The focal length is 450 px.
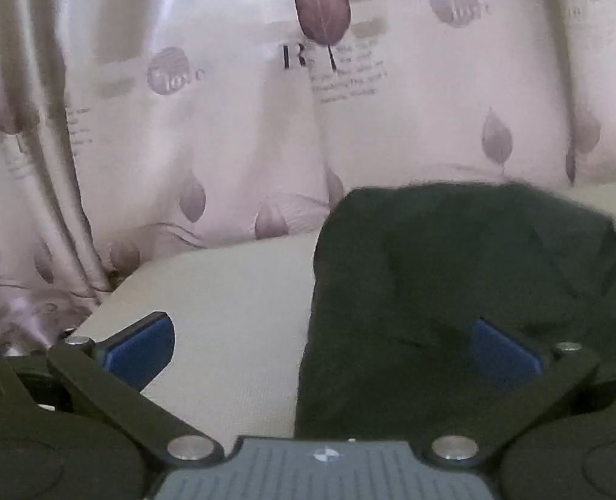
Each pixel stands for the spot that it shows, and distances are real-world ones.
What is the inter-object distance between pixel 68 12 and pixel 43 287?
0.608 m

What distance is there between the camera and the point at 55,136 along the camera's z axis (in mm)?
703

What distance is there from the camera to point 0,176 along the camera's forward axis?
2.683 ft

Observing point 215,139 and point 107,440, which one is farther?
point 215,139

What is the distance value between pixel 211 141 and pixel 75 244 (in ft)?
1.108

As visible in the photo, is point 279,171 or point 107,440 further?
point 279,171

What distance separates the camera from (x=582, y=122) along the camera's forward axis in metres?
0.620

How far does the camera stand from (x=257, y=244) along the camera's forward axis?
772 mm

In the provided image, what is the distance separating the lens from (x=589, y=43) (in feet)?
1.799

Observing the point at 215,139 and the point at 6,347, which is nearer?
the point at 215,139

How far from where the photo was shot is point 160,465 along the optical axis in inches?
2.37

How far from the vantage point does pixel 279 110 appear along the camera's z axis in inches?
27.87

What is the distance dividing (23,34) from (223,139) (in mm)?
443

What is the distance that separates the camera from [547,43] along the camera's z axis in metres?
0.600

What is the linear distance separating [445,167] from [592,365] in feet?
2.191

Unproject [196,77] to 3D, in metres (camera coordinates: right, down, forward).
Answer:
(-0.191, -0.288, 0.710)

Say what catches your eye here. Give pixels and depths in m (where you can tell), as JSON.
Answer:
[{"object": "beige table", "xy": [222, 308], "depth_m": 0.569}, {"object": "pale curtain", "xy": [270, 19], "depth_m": 0.641}, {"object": "black garment", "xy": [482, 278]}]

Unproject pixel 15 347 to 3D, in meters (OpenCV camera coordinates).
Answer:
(-0.700, 0.249, 0.906)
